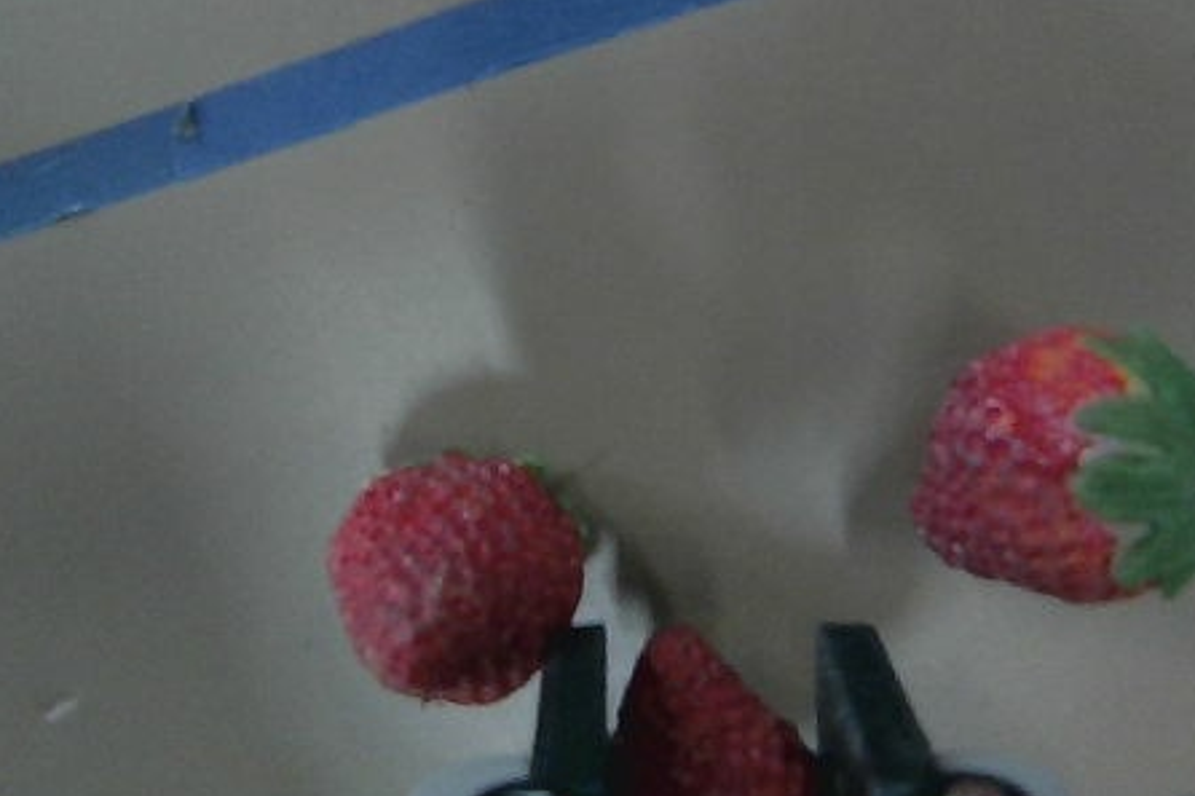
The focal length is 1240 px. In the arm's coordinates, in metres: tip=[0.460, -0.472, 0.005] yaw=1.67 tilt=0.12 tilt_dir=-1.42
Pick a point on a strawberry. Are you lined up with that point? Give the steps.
Strawberry: pixel (1081, 473)
Spot straight below the gripper: (711, 703)
Error right in the picture ≈ 0.041 m
Error up in the picture ≈ 0.036 m
Picture right, in the arm's axes = (cos(yaw), sin(yaw)) = (cos(1.67), sin(1.67)) = (-0.099, 0.995)
Picture up, in the arm's axes = (-sin(yaw), cos(yaw)) = (-0.995, -0.099)
Move = error right × picture right + error up × picture up = 0.041 × (-0.099, 0.995) + 0.036 × (-0.995, -0.099) = (-0.040, 0.037) m
New position = tip + move = (0.460, -0.472) + (-0.040, 0.037) = (0.420, -0.435) m
Distance to move = √((-0.040)² + 0.037²) = 0.054 m
Lined up (within 0.02 m)? 0.054 ≥ 0.02, so no
